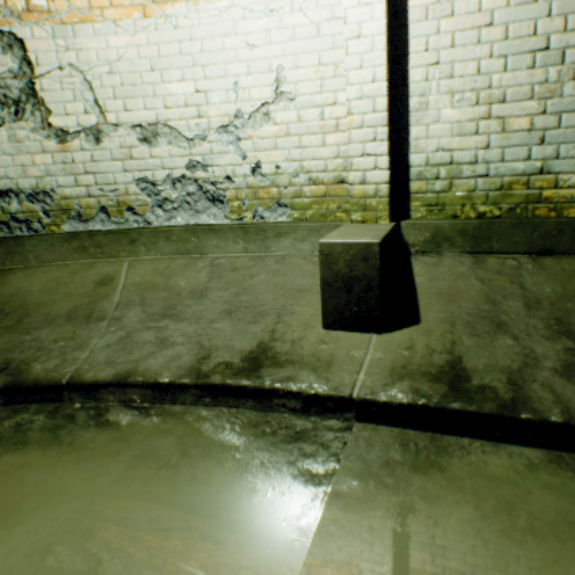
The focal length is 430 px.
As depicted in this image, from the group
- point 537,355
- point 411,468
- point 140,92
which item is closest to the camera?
point 411,468

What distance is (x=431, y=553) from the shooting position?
4.35 ft

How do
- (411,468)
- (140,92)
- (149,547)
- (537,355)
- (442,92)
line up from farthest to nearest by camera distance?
(140,92) > (442,92) > (537,355) > (411,468) > (149,547)

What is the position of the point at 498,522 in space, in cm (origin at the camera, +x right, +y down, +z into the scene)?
(66, 73, 141)

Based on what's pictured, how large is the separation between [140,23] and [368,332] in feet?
9.17

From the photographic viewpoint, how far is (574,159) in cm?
263

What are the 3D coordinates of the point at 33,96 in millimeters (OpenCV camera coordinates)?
(-1964, -1481, 3254)

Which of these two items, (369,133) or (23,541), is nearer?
(23,541)

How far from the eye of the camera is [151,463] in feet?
5.91

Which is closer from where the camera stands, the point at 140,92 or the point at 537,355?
the point at 537,355

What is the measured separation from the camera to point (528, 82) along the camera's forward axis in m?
2.59

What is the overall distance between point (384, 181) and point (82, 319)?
224 cm

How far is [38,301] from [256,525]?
2462 mm

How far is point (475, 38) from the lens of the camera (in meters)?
2.61

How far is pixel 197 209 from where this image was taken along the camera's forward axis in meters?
3.47

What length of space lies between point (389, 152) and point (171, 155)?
170 cm

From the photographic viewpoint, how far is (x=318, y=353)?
2.35 metres

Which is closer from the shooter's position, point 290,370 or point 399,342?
point 290,370

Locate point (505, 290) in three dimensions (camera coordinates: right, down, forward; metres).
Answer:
(1.29, 0.01, 2.57)

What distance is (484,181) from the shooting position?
9.31ft

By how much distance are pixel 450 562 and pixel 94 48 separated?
3.74 metres

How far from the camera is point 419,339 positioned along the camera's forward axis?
2362mm

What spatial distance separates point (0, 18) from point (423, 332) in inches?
146
